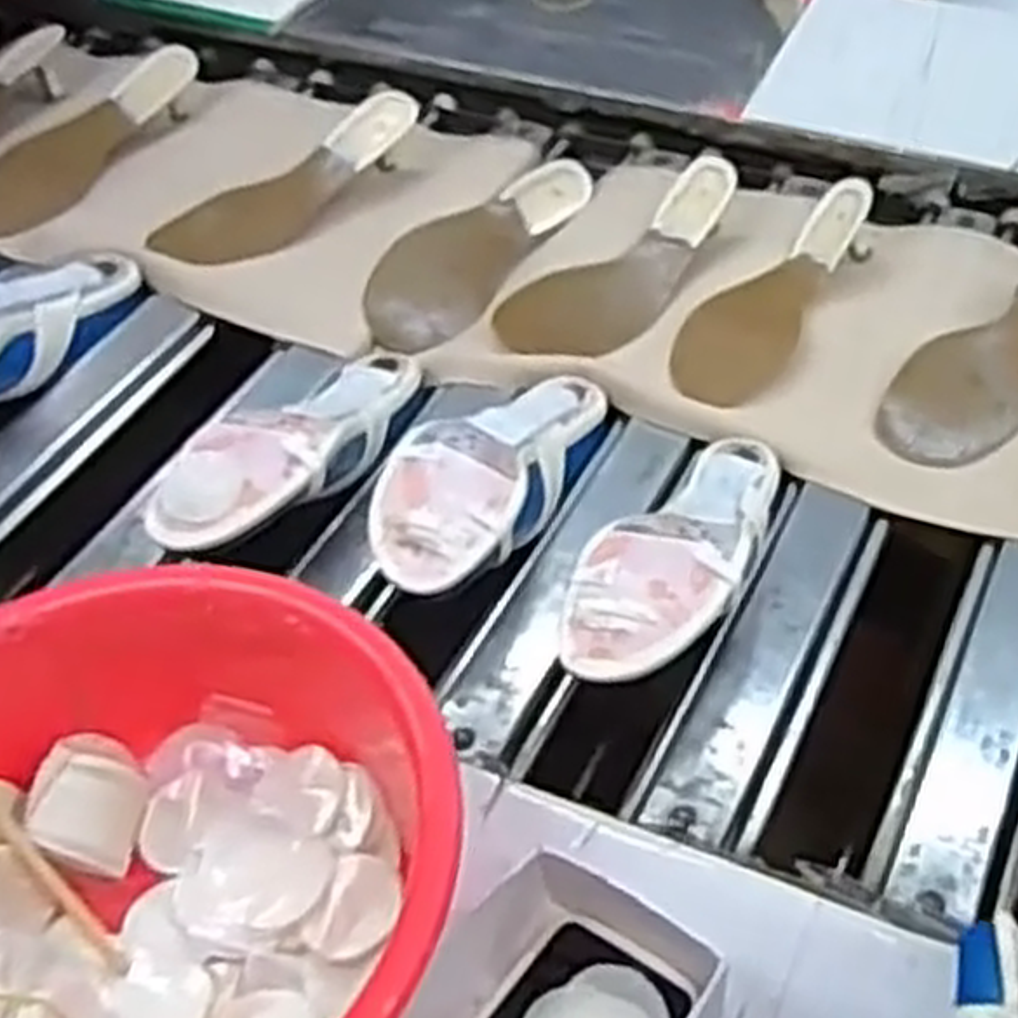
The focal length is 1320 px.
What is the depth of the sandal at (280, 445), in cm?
83.9
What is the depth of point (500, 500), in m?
0.794
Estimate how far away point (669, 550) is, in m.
0.749
